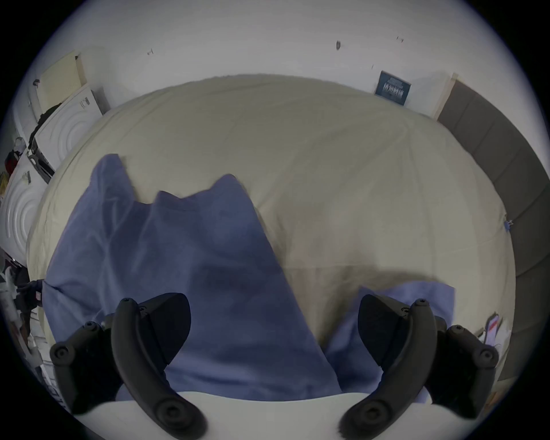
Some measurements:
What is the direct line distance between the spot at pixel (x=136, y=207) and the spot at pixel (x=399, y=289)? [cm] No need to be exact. 30 cm
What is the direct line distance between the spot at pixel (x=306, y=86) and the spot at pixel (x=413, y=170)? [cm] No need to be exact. 39 cm
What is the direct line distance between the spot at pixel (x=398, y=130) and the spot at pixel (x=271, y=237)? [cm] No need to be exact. 37 cm
